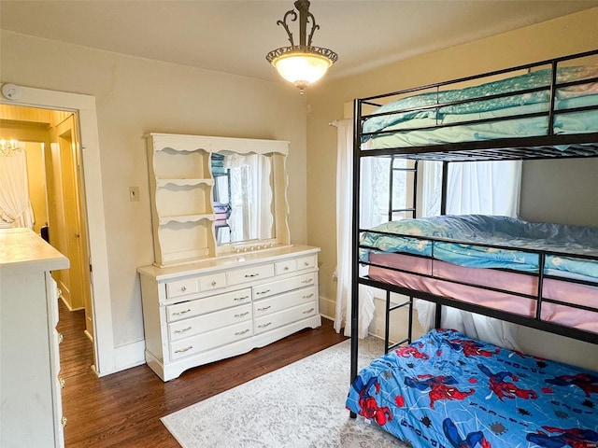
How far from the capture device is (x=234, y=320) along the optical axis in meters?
3.17

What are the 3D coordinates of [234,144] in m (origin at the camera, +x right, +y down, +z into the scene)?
(-0.60, -0.75, 3.38)

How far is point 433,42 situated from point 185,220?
96.2 inches

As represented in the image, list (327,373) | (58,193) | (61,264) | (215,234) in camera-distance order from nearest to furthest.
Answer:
(61,264) < (327,373) < (215,234) < (58,193)

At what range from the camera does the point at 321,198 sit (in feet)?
13.2

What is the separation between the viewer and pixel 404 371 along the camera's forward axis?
7.25ft

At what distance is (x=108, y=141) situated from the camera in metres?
2.87

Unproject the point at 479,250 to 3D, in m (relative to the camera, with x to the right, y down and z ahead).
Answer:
(0.85, 0.13, 1.70)

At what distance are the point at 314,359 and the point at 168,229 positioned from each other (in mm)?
1719

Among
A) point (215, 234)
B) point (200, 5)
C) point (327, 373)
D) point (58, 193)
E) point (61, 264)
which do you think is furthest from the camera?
point (58, 193)

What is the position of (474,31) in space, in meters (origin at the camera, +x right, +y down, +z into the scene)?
(1.22, -1.34, 2.49)

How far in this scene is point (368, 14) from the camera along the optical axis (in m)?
2.19

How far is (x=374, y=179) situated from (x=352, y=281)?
141cm

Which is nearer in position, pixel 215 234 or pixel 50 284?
pixel 50 284

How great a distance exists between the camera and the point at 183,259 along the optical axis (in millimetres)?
3232

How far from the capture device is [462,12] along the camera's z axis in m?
2.19

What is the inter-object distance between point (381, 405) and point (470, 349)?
822mm

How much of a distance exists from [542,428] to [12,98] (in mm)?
3655

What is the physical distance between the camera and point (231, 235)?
142 inches

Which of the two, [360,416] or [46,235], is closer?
[360,416]

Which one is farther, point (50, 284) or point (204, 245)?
point (204, 245)

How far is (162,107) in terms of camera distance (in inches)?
122

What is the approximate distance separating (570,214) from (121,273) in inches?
133
